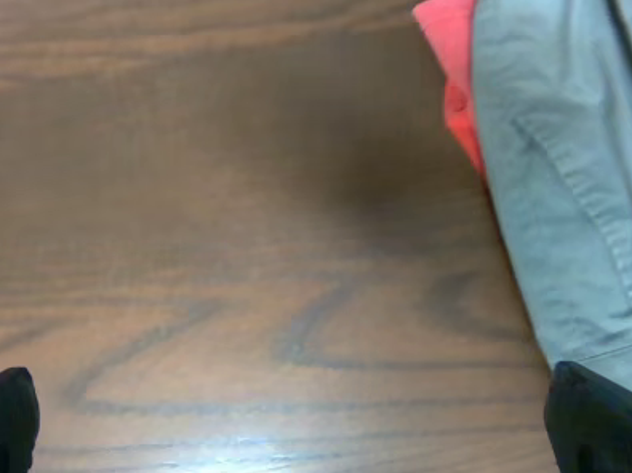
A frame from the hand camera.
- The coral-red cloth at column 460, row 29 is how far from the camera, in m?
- Approx. 0.342 m.
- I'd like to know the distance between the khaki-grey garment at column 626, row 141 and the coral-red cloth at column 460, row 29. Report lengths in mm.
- Approx. 123 mm.
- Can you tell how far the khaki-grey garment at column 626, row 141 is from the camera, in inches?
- Approx. 12.4 in.
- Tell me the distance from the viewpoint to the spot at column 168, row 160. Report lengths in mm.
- Approx. 351 mm.
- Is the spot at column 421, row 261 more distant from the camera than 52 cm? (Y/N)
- N.
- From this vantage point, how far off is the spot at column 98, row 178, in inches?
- Approx. 13.7 in.
